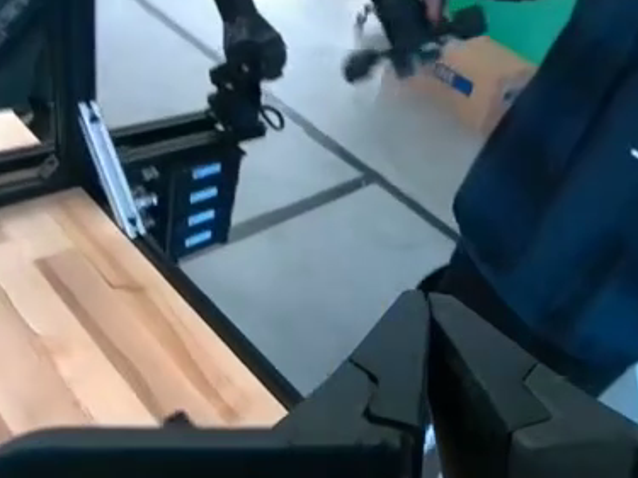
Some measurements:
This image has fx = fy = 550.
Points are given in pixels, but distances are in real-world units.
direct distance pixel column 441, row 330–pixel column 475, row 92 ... 3144 mm
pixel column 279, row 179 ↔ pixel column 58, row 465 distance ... 2214 mm
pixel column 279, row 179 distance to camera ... 2231 mm
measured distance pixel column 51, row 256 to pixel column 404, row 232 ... 1662 mm
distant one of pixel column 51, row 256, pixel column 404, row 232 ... Pixel column 404, row 232
